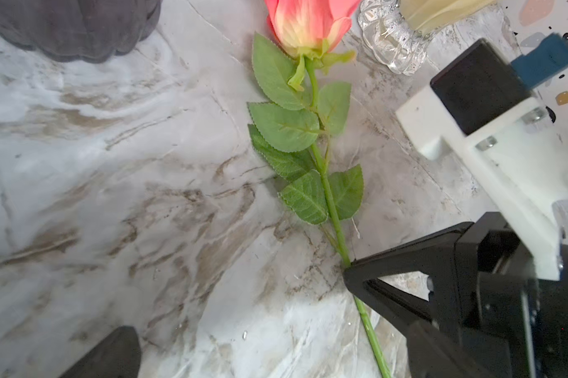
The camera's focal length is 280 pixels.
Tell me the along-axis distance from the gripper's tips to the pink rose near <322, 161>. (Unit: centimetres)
Approx. 13.1 centimetres
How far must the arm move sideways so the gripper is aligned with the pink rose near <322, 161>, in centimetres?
Right by 3.8 centimetres
